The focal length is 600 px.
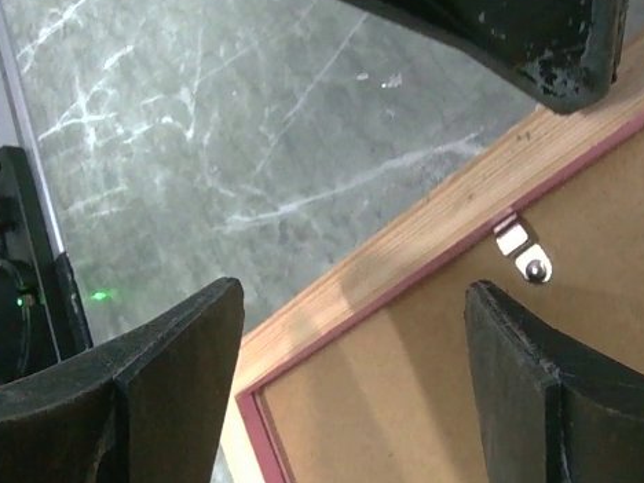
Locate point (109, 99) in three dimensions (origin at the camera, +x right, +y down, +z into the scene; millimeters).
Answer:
(-104, -70, 301)

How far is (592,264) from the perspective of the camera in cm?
13.2

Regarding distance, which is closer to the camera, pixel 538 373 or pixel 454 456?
pixel 538 373

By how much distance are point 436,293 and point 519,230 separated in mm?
30

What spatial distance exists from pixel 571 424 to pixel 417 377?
0.10 metres

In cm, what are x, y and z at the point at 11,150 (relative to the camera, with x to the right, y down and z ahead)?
(-17.8, -5.3, 35.9)

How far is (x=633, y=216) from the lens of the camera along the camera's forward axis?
126 millimetres

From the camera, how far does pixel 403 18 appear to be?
105 mm

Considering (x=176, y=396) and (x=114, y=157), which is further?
(x=114, y=157)

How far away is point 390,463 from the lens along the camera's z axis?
17.2 centimetres

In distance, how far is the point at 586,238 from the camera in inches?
5.24

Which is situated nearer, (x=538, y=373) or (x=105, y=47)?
(x=538, y=373)

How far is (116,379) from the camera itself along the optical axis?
87 millimetres

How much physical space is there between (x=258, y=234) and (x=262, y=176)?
22mm

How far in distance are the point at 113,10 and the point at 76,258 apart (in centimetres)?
12.7

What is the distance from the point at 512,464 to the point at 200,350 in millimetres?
60

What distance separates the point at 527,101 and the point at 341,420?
4.26 inches

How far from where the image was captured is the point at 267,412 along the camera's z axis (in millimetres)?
207

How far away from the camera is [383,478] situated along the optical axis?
17.4cm

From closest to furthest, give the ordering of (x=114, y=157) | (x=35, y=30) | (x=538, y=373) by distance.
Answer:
1. (x=538, y=373)
2. (x=114, y=157)
3. (x=35, y=30)

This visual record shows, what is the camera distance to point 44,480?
65 millimetres

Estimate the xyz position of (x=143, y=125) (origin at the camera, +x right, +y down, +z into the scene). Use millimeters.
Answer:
(-81, -53, 280)

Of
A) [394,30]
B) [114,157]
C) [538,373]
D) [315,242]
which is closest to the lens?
[538,373]
